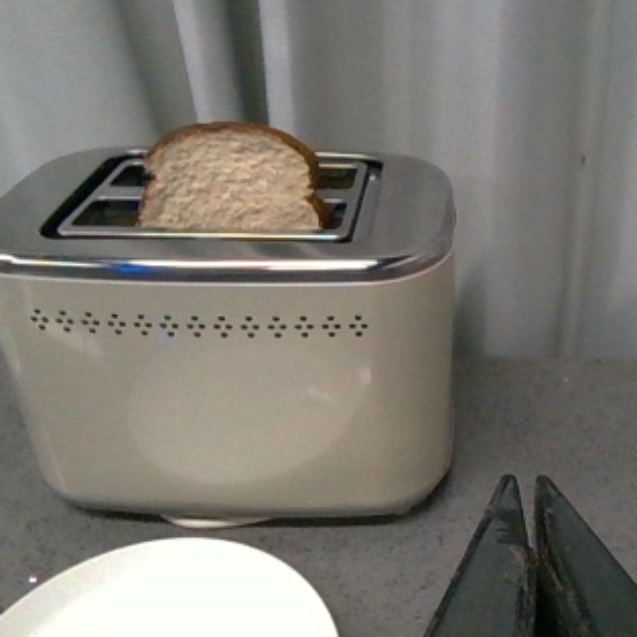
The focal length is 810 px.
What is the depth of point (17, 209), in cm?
43.7
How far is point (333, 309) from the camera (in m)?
0.399
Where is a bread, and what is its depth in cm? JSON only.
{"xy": [218, 175], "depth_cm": 43.1}
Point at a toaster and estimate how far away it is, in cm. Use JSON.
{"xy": [207, 376], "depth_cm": 41.9}
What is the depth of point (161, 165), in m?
0.433
